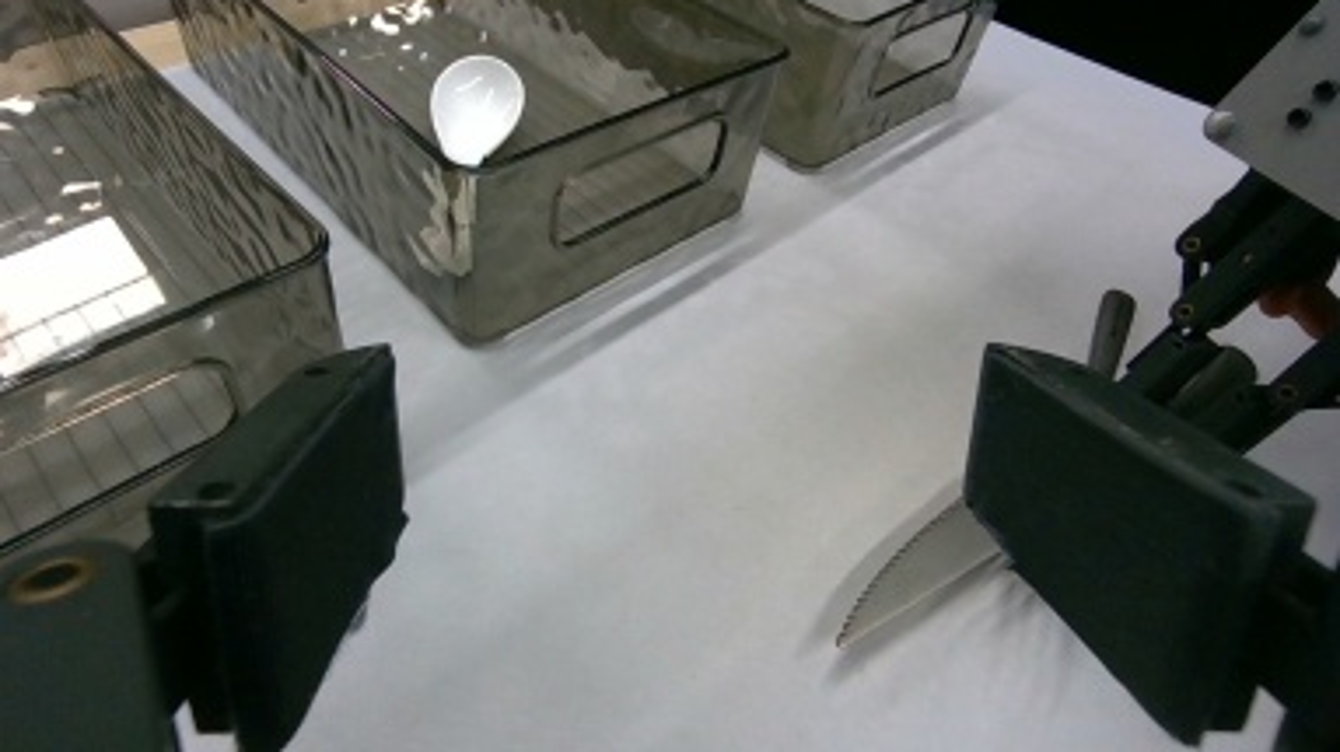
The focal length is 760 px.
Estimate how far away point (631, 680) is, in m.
0.197
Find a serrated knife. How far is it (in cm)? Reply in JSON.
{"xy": [953, 547], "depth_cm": 22.1}
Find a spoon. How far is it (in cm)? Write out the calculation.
Pixel: (481, 85)
Edge pixels: (432, 111), (519, 111)
Span in pixels = 519 - 432 = 87 px
Actual span ≈ 3.9 cm
Depth = focal length * actual span / span in pixels = 760 * 3.9 / 87 = 34.1 cm
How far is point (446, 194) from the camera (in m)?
0.227
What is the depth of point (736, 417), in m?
0.262
